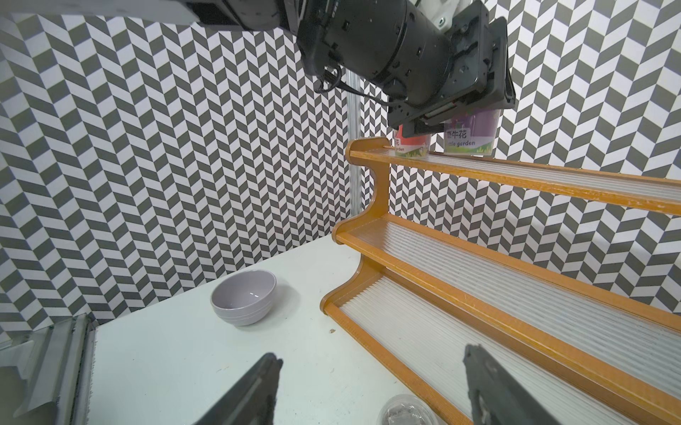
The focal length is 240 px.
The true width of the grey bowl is 12 centimetres.
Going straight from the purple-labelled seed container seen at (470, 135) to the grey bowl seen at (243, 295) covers 50 centimetres.
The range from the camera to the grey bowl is 51 centimetres.
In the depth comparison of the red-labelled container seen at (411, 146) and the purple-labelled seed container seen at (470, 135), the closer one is the purple-labelled seed container.
